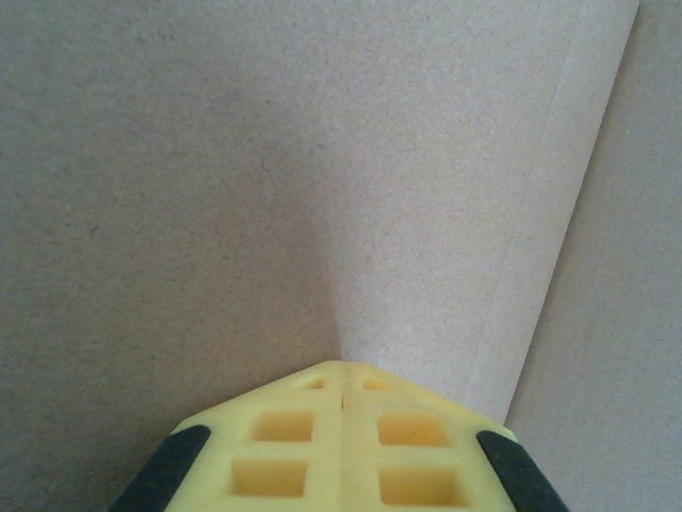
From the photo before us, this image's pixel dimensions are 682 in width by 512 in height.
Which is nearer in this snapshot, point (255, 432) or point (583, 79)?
point (255, 432)

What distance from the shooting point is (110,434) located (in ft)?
0.206

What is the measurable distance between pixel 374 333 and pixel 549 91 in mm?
97

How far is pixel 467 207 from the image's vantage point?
0.382 feet

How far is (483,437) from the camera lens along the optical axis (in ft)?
0.203

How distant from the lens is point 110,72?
0.051 meters

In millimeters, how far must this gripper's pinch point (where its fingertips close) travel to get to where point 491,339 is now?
72

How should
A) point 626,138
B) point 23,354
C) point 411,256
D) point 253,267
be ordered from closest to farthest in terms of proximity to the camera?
point 23,354 → point 253,267 → point 411,256 → point 626,138

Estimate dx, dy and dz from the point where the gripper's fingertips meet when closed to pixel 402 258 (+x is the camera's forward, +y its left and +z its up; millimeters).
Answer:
(5, -14, 29)

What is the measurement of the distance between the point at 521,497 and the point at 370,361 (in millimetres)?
53

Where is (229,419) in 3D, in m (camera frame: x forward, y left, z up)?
(0.066, 0.018, -0.026)

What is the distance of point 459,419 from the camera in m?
0.067

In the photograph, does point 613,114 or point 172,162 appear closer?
point 172,162

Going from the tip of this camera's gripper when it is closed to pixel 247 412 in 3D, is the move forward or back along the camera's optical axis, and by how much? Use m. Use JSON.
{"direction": "back", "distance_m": 0.026}

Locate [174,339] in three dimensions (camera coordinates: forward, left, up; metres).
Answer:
(0.066, 0.026, -0.014)

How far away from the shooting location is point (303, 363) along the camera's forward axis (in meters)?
0.088

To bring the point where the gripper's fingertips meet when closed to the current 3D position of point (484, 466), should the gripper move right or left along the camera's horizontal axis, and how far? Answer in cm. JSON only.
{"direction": "right", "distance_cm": 1.8}

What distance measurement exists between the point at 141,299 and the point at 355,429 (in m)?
0.038

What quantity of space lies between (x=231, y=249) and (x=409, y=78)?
0.052 metres

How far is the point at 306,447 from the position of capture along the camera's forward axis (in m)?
0.059

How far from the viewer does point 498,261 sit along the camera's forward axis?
0.442ft

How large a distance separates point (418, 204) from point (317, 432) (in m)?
0.058

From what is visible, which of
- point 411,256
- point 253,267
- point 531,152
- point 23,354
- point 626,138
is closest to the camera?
point 23,354

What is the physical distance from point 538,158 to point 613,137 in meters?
0.056

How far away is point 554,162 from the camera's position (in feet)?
0.488

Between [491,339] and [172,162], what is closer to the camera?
[172,162]

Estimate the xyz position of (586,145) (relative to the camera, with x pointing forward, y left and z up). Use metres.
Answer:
(0.165, -0.098, 0.043)
